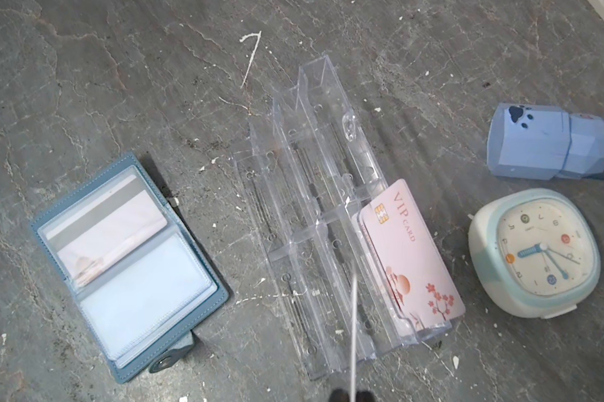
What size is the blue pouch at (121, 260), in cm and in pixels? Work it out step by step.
True span ≈ 15.6 cm
Endpoints: (75, 191), (176, 342)
Span in the image = √((176 - 75)² + (342 - 191)²) = 182 px
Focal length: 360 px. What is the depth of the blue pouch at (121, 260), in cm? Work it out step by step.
Depth = focal length · true span / span in the image = 360 · 15.6 / 182 = 30.9 cm
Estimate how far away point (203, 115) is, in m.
0.359
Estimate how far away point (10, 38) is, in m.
0.377
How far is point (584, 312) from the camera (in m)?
0.318
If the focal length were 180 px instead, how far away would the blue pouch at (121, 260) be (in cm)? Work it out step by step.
Depth = focal length · true span / span in the image = 180 · 15.6 / 182 = 15.4 cm
